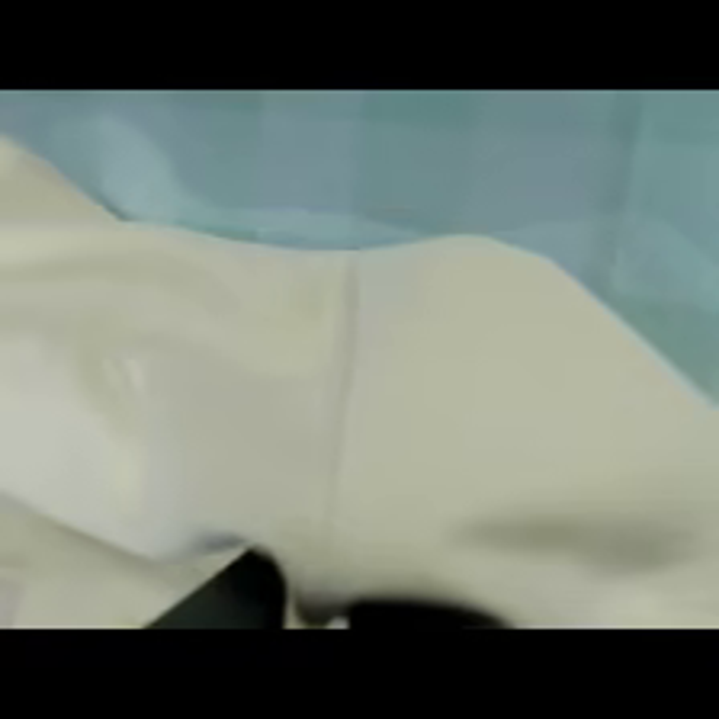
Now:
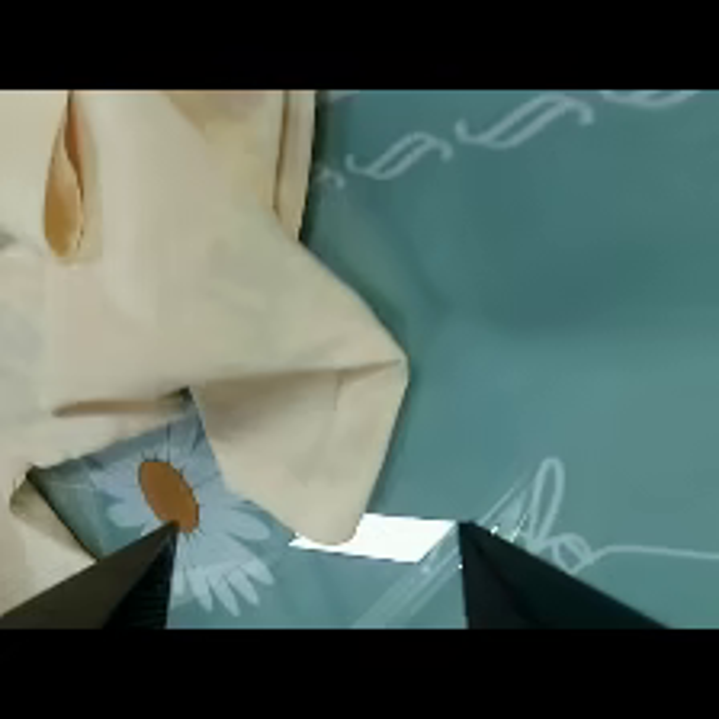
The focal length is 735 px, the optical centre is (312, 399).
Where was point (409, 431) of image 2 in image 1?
out of view
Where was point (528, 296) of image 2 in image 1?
out of view
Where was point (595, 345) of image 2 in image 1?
out of view
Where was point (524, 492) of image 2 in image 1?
out of view
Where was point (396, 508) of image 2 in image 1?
out of view
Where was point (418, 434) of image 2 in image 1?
out of view
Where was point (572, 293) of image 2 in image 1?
out of view
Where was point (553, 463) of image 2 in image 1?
out of view
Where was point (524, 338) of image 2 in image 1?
out of view
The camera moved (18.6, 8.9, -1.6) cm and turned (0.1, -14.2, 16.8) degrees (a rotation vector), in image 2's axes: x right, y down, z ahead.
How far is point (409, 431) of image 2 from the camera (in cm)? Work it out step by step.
Same point in image 1: out of view, so can't triangulate
Estimated depth ~ 23.8 cm
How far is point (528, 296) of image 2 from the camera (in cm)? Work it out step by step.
Same point in image 1: out of view, so can't triangulate
Estimated depth ~ 19.6 cm
